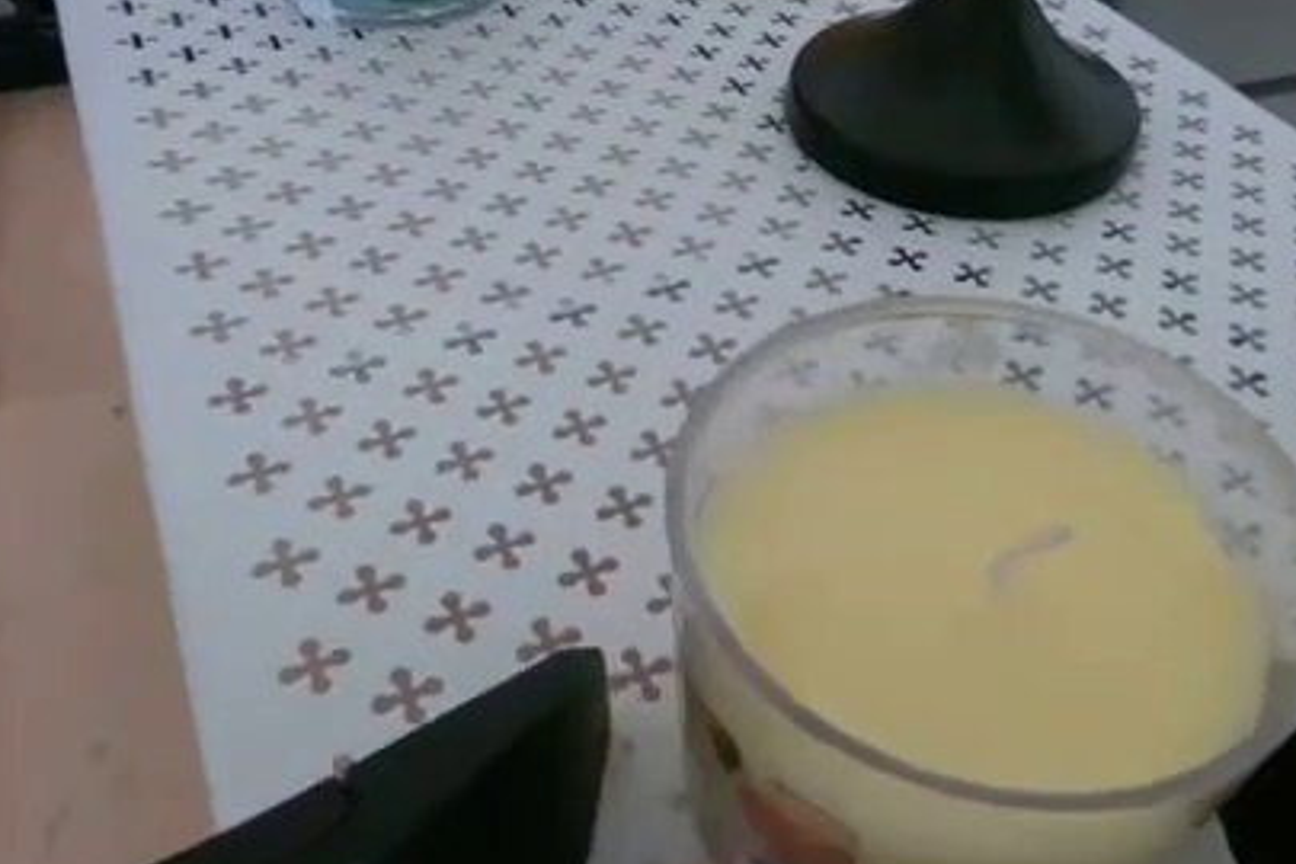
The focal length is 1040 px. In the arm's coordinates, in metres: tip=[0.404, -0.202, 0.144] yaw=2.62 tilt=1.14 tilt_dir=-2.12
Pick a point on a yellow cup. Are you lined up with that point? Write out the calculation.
Yellow cup: pixel (980, 664)
Going straight down, the gripper lands at: (896, 683)
Gap right in the image: about 0.001 m
Gap up in the image: about -0.019 m
Image right, in the arm's axes = (cos(yaw), sin(yaw)) = (cos(2.62), sin(2.62)) = (-0.867, 0.498)
Image up, in the arm's axes = (-sin(yaw), cos(yaw)) = (-0.498, -0.867)
Move = gap right * image right + gap up * image up = 0.001 * (-0.867, 0.498) + (-0.019) * (-0.498, -0.867) = (0.009, 0.017) m
Target = tip + move = (0.404, -0.202) + (0.009, 0.017) = (0.413, -0.185) m
Distance to move = sqrt(0.009^2 + 0.017^2) = 0.019 m
Lined up (within 0.02 m)? 0.019 < 0.02, so yes
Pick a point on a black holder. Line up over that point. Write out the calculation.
Black holder: pixel (964, 116)
Going straight down, the gripper lands at: (896, 683)
Gap right in the image: about 0.018 m
Gap up in the image: about 0.112 m
Image right, in the arm's axes = (cos(yaw), sin(yaw)) = (cos(2.62), sin(2.62)) = (-0.867, 0.498)
Image up, in the arm's axes = (-sin(yaw), cos(yaw)) = (-0.498, -0.867)
Move = gap right * image right + gap up * image up = 0.018 * (-0.867, 0.498) + 0.112 * (-0.498, -0.867) = (-0.071, -0.088) m
Target = tip + move = (0.404, -0.202) + (-0.071, -0.088) = (0.333, -0.290) m
Distance to move = sqrt((-0.071)^2 + (-0.088)^2) = 0.113 m
Already lined up (within 0.02 m)? 0.113 >= 0.02, so no
